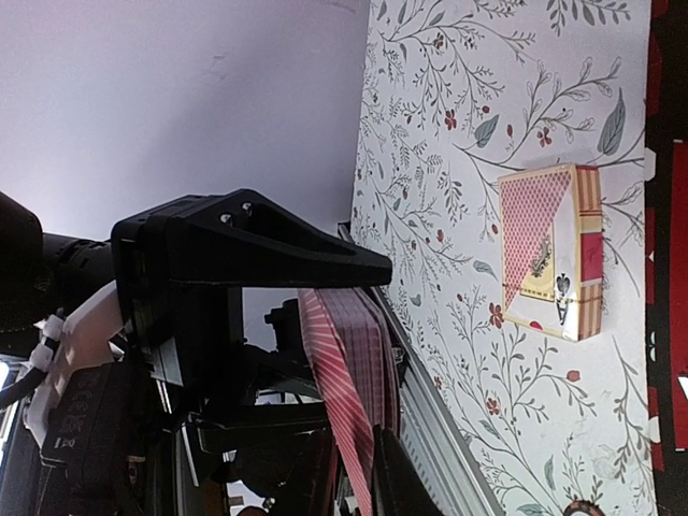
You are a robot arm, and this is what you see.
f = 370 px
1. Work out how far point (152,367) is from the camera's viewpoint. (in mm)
The depth is 131 millimetres.
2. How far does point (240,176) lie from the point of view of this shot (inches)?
Roughly 22.1 inches from the viewpoint.
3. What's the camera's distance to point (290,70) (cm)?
49.1 centimetres from the camera.
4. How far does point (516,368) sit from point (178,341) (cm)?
That's roughly 21.9 centimetres.
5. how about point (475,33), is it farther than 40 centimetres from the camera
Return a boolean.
False
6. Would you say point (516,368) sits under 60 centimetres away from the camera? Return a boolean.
True
